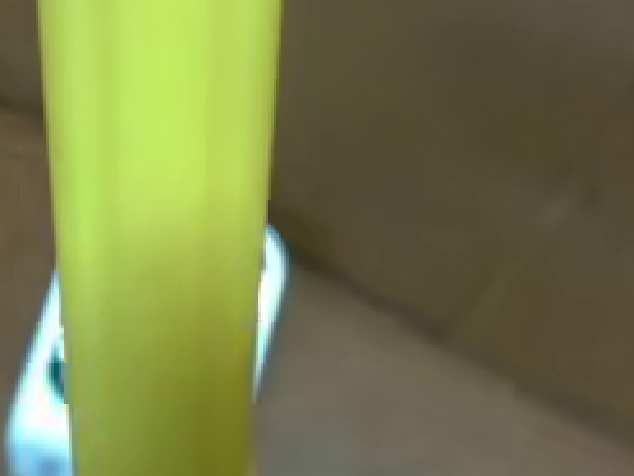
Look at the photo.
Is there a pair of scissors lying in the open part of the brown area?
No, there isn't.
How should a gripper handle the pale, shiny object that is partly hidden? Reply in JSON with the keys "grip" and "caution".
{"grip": "hold it gently by its edges", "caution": "get a clearer view first, as much of it is hidden"}
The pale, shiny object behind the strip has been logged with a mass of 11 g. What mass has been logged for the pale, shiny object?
11 g
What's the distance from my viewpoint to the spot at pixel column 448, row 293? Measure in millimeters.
397 mm
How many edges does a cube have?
Twelve edges
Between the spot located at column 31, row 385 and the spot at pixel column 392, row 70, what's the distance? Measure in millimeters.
180 mm
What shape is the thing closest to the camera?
It is a long, straight strip that narrows slightly towards the bottom.
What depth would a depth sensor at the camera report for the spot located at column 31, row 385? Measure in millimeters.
305 mm
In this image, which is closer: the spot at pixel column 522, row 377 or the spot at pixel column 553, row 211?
the spot at pixel column 553, row 211
